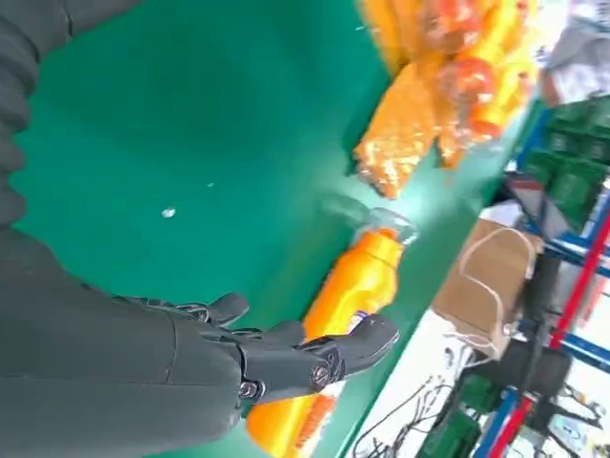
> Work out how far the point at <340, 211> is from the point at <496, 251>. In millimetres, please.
roughly 471 mm
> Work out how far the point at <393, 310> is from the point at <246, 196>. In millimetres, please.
roughly 422 mm
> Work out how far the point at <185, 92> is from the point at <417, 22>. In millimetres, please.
roughly 279 mm
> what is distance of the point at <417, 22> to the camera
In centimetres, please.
roughly 43.6 cm
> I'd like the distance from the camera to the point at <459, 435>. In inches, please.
roughly 85.6 in
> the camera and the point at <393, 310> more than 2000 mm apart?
no
